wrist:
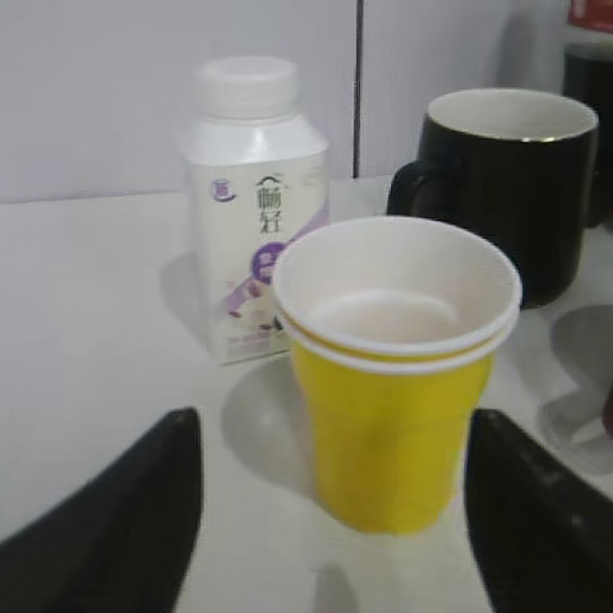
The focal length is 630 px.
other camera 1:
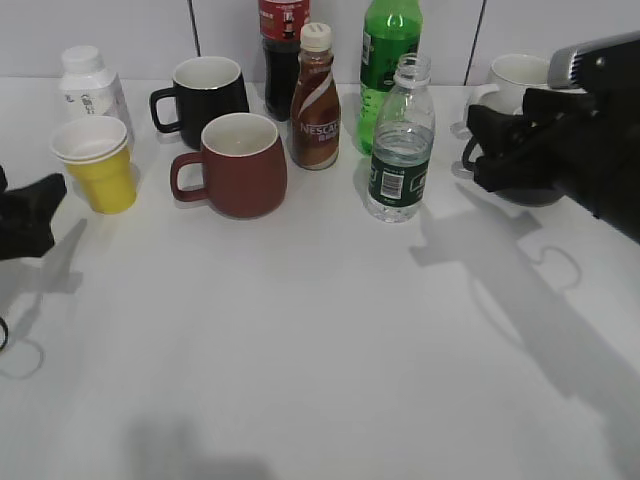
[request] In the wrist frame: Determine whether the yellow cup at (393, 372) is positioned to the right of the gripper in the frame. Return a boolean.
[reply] true
